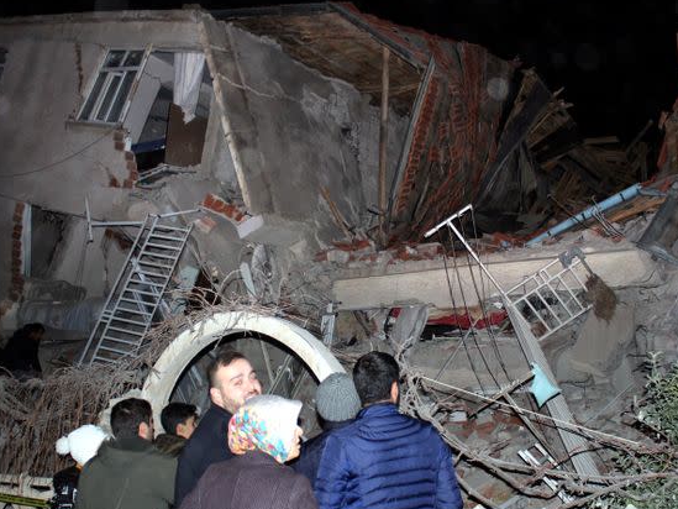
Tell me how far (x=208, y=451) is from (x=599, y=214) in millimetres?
7692

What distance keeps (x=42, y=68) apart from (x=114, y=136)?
264cm

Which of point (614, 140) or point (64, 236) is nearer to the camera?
point (64, 236)

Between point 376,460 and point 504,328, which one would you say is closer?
point 376,460

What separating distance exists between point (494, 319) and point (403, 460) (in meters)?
6.72

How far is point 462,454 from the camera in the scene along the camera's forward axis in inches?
249

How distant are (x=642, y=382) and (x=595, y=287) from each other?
4.25 ft

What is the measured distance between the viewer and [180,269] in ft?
36.2

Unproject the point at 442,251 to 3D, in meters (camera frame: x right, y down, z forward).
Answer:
(1.53, -0.04, 10.31)

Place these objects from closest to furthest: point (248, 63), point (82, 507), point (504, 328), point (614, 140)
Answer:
point (82, 507) < point (504, 328) < point (248, 63) < point (614, 140)

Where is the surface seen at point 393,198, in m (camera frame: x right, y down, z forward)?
(0.97, -1.01, 12.56)

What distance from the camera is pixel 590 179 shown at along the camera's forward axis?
18.9 metres

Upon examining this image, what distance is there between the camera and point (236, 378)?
3971mm

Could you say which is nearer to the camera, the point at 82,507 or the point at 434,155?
the point at 82,507

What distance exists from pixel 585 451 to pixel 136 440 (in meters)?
5.34

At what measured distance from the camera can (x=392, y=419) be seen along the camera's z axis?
3.45 metres

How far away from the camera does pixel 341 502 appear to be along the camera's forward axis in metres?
3.34

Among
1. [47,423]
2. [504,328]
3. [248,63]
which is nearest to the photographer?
[47,423]

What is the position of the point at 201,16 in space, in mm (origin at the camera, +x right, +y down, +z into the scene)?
(-2225, -3853, 11402)

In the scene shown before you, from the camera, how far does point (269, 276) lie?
10.6 meters

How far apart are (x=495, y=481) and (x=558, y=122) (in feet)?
32.3

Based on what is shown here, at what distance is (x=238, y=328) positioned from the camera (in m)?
6.81

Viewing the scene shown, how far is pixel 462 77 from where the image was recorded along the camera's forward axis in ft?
41.9
